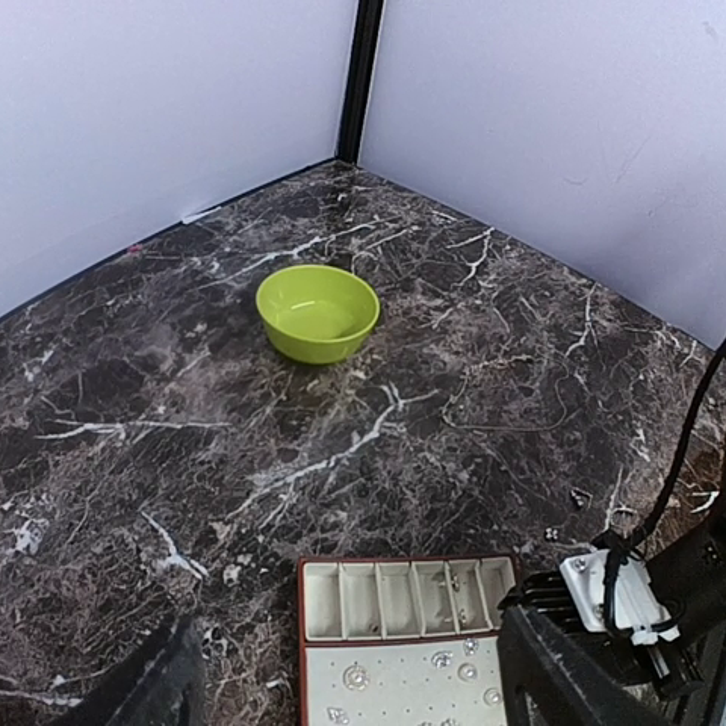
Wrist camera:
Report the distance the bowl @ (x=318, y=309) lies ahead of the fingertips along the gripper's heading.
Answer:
43.7 centimetres
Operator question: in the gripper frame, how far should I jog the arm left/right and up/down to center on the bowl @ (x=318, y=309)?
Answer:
left 2.8 centimetres and down 7.3 centimetres
